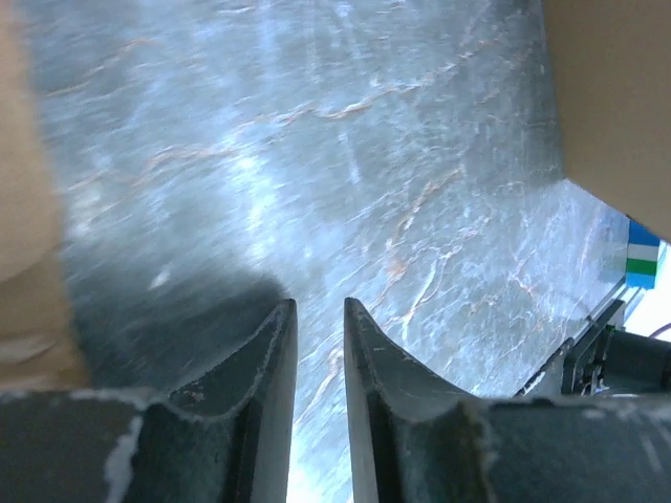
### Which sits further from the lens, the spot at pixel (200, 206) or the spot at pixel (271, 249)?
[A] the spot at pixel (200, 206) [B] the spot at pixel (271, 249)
B

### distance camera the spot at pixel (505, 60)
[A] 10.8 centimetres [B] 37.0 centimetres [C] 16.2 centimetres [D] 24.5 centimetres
D

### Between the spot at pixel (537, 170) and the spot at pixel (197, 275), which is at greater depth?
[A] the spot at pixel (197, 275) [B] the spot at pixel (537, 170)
B

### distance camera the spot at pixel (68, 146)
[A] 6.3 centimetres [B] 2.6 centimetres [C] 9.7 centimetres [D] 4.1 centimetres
C

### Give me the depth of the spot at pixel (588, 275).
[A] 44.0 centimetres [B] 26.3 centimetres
A

